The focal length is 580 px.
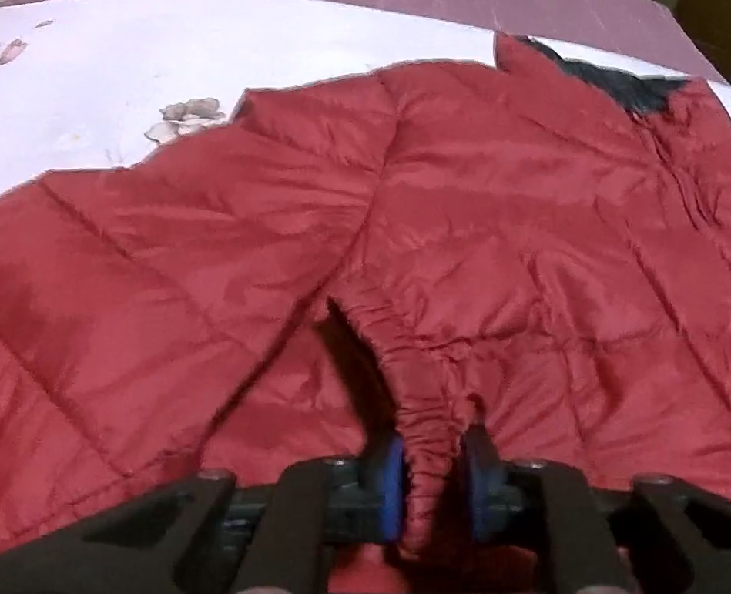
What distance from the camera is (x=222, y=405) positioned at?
15.8cm

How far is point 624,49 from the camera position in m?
1.188

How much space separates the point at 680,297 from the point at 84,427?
0.219 meters

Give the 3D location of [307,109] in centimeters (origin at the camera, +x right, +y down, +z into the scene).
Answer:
(-3.1, -9.4, 28.1)

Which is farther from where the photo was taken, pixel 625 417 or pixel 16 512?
pixel 625 417

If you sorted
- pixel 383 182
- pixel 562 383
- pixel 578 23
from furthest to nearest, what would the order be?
pixel 578 23
pixel 383 182
pixel 562 383

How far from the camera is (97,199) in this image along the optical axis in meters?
0.215

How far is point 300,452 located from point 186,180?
0.135 metres

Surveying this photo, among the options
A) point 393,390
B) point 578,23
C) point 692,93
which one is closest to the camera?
point 393,390

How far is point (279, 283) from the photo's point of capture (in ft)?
0.633

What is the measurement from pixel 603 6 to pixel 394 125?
1.512 m

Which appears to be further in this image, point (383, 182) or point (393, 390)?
point (383, 182)

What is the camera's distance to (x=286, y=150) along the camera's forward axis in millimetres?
254

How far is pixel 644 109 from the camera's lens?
0.346 metres

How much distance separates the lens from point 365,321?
16.7 cm

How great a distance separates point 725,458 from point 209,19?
42.8cm

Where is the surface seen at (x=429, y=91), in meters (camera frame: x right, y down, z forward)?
(0.033, -0.112, 0.300)

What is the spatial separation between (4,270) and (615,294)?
8.95 inches

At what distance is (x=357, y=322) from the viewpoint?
169 millimetres

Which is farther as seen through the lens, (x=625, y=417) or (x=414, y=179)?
(x=414, y=179)

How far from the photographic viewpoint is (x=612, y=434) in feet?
0.508

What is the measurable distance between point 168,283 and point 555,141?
0.201m

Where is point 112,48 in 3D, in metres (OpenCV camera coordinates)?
(-0.185, -0.174, 0.359)
